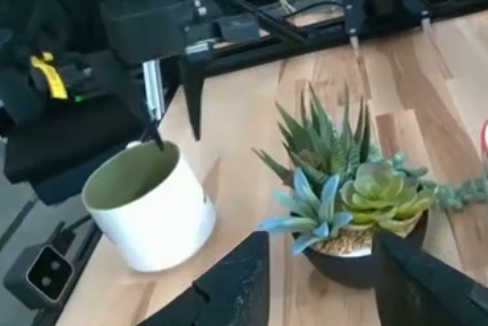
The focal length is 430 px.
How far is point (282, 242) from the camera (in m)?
0.391
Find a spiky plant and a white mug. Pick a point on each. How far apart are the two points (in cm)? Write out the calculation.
Spiky plant: pixel (326, 149), depth: about 30.8 cm
White mug: pixel (145, 199), depth: about 34.9 cm
Gap across the image: about 14.8 cm
Depth gap = 34.9 - 30.8 = 4.1 cm
Total distance = sqrt(gap across the image^2 + depth gap^2) = sqrt(14.8^2 + 4.1^2) = 15.4 cm
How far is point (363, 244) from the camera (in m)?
0.283
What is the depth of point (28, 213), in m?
2.199
